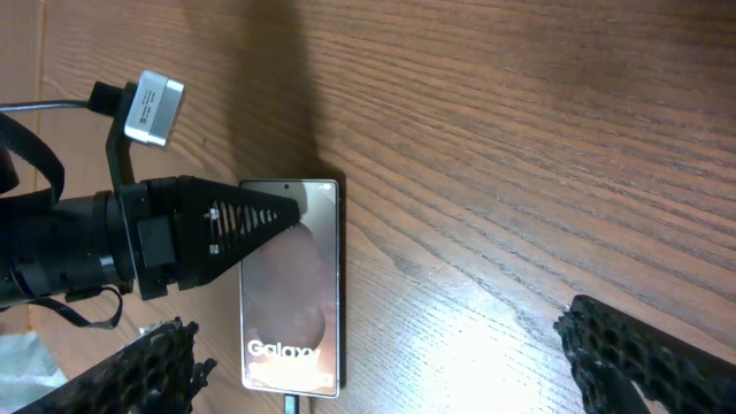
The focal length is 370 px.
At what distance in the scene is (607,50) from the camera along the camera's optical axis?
176 millimetres

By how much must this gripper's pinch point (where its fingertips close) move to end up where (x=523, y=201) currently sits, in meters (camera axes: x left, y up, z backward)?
(-0.086, 0.037, -0.107)

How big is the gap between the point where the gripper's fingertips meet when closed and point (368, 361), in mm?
187

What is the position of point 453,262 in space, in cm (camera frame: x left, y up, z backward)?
(-5.4, -3.5, -22.6)

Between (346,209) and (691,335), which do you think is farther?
(346,209)

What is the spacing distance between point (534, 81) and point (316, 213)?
16.0 centimetres

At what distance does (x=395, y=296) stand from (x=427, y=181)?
0.263 feet

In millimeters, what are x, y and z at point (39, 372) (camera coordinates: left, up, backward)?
(673, -346, -767)

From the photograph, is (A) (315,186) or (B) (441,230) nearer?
(B) (441,230)

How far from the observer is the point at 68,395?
0.062m

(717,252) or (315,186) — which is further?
(315,186)

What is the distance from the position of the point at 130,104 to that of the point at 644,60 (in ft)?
0.877

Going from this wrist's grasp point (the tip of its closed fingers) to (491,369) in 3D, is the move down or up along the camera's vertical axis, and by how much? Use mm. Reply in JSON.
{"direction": "down", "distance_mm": 61}

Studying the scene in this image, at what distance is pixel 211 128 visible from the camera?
1.150 feet

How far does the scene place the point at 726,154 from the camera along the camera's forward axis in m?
0.156

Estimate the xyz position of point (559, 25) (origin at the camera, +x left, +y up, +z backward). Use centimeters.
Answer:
(-9.8, 9.1, -18.7)

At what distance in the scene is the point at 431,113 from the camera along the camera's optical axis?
22.8 centimetres

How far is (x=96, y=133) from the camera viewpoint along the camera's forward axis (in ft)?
1.604

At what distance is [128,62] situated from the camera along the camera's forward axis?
1.413 ft

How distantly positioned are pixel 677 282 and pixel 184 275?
25.4 centimetres

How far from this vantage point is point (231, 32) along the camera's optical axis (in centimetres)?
32.6

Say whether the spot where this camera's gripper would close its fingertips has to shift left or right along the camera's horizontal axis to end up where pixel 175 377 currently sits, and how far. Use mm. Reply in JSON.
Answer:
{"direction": "left", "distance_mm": 46}

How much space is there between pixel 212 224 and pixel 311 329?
0.356 feet

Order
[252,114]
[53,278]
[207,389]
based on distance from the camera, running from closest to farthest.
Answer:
[53,278], [252,114], [207,389]

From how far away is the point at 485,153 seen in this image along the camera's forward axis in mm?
211

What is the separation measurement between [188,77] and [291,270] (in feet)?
0.751

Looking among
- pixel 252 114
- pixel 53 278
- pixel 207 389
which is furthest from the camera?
pixel 207 389
